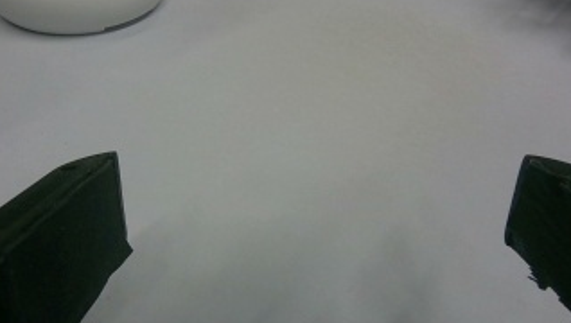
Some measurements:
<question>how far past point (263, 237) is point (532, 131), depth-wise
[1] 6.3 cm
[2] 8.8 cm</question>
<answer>[1]</answer>
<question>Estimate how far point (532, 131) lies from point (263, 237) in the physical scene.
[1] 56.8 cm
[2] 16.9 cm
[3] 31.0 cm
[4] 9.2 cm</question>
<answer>[2]</answer>
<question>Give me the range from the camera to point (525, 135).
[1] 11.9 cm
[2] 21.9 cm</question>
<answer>[2]</answer>
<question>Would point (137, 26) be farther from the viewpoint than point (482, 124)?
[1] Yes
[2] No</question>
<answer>[1]</answer>
